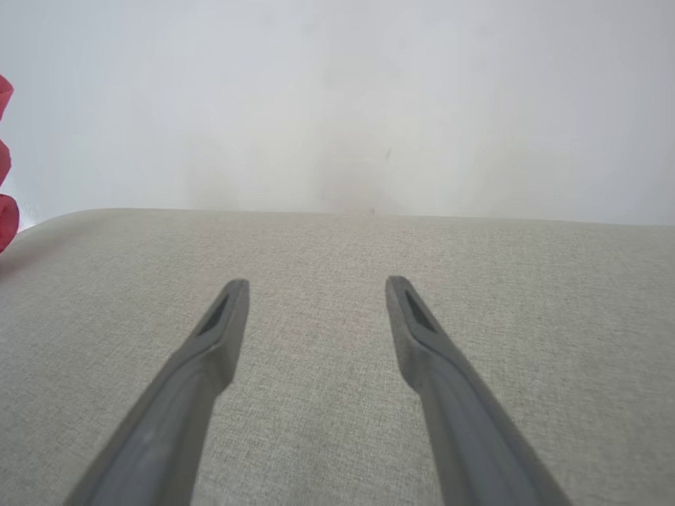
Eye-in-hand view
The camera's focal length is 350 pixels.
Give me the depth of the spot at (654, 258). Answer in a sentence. Seen from the camera, the spot at (654, 258) lies at a depth of 25.1 centimetres.
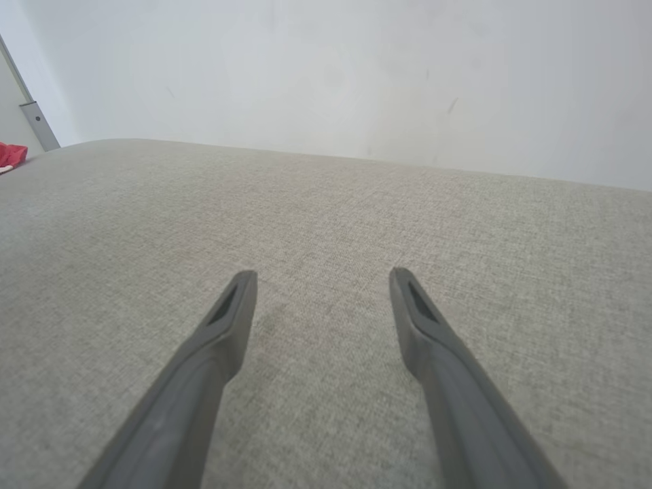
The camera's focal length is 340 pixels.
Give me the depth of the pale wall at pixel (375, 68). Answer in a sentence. Seen from the camera, the pale wall at pixel (375, 68) lies at a depth of 42.9 centimetres.
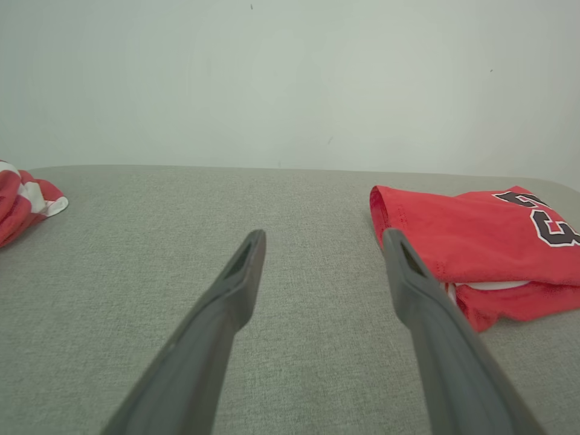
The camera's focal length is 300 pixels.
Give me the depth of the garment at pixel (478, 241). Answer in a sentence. Seen from the camera, the garment at pixel (478, 241) lies at a depth of 24.5 centimetres.
